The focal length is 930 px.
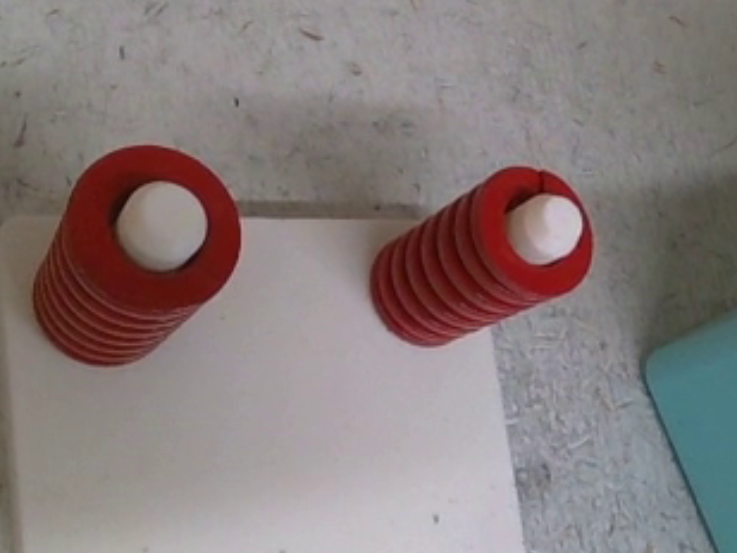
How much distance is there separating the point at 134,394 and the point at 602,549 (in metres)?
0.142

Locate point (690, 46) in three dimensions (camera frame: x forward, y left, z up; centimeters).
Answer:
(33.5, -11.7, 8.3)

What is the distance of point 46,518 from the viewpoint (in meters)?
0.187

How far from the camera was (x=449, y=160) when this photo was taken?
274 millimetres

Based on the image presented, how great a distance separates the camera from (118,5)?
0.241m

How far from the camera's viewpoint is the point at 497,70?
29.2 centimetres

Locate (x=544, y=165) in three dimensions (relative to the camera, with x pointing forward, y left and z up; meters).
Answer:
(0.290, -0.055, 0.034)

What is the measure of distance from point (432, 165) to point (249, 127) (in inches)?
2.17

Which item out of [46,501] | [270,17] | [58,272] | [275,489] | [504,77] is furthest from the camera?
[504,77]

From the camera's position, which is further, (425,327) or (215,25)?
(215,25)

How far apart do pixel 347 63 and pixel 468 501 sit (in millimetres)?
126

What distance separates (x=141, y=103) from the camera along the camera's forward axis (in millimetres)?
237

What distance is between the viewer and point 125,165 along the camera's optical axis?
0.520 feet

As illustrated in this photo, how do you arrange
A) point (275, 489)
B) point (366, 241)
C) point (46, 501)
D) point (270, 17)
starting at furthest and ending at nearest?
point (270, 17) → point (366, 241) → point (275, 489) → point (46, 501)

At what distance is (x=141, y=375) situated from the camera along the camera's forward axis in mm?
204

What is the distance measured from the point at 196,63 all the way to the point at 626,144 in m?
0.144

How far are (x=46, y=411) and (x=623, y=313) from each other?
17.5cm

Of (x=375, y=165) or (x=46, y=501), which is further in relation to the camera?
(x=375, y=165)

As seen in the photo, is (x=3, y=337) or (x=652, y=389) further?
(x=652, y=389)

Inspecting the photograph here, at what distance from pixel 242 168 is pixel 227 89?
0.071 ft

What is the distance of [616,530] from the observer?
0.265 meters

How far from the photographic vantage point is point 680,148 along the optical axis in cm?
31.9

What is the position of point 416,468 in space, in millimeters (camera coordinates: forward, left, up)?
(225, -12, -47)
